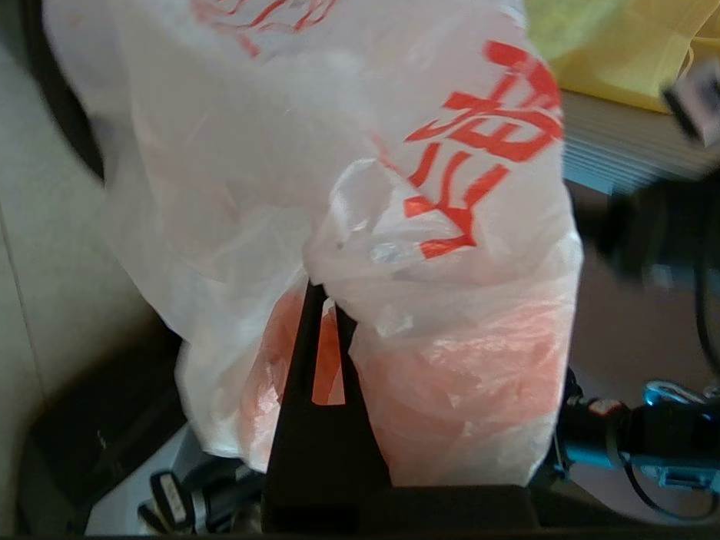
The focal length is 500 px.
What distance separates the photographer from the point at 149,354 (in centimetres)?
57.7

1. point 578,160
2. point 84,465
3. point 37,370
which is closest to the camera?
point 84,465

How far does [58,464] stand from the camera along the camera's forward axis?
0.509 m

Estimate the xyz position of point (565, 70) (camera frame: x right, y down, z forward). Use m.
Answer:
(0.333, -0.327, 0.856)

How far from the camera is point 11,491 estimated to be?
0.639m

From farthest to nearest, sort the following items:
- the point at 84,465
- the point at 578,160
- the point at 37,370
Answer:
the point at 578,160 → the point at 37,370 → the point at 84,465

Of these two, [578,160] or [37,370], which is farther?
[578,160]

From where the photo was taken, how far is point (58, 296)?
0.574 meters

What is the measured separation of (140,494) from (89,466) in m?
0.063

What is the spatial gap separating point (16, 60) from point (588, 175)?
2.641 feet

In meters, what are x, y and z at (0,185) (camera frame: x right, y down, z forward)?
(-0.374, -0.088, 0.483)

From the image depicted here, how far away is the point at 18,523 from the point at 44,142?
50.0 centimetres

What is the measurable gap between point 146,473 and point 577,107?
2.693 ft

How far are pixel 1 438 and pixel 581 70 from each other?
39.77 inches

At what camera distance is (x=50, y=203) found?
527 mm

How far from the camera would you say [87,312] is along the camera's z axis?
0.609 m

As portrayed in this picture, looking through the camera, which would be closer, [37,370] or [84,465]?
[84,465]

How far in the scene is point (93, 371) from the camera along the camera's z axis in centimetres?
64.9

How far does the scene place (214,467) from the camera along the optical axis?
21.54 inches

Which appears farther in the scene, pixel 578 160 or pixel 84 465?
pixel 578 160

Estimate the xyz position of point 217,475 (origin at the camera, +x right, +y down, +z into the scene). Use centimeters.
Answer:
(-16.8, 24.1, 56.5)

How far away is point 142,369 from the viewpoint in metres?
0.550

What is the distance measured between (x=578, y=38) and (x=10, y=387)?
0.957m
